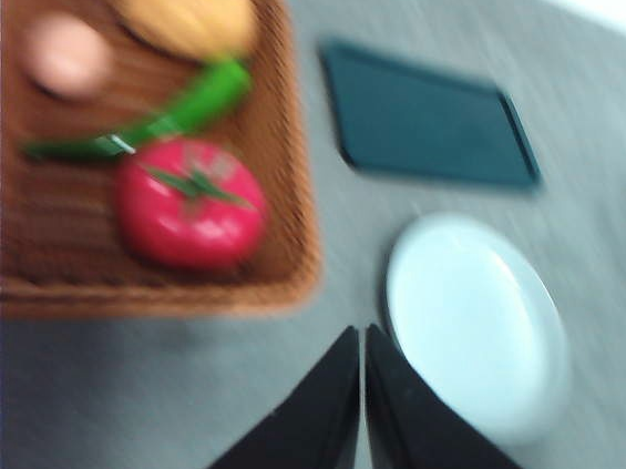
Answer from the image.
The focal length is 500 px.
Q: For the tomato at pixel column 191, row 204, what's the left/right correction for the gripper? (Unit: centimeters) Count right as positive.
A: -9.3
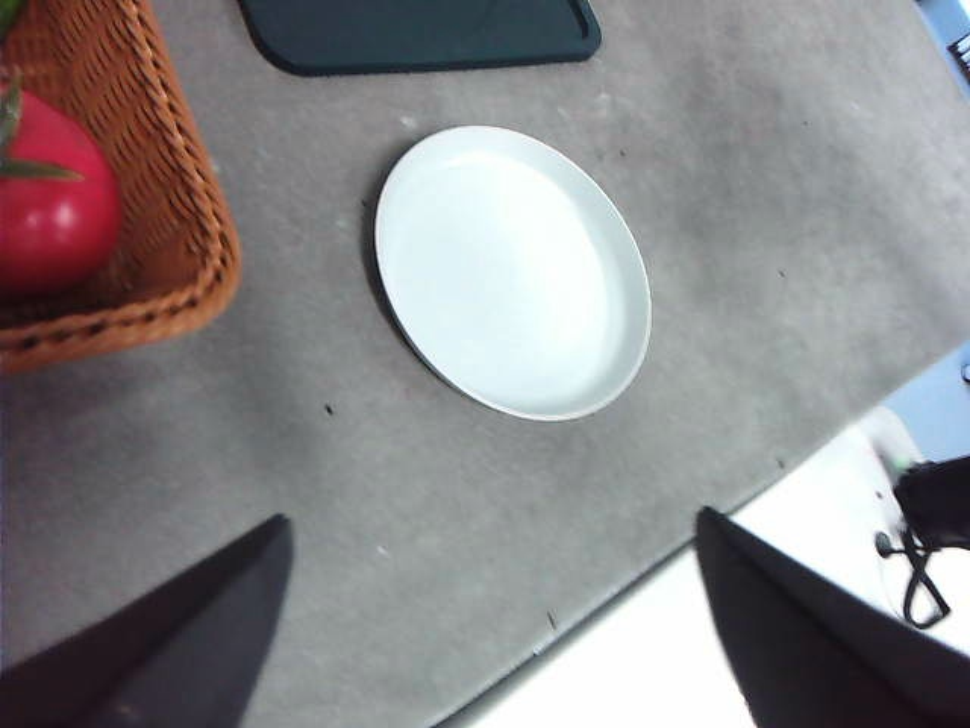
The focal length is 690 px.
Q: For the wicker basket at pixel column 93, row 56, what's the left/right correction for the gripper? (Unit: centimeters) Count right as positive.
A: -17.8
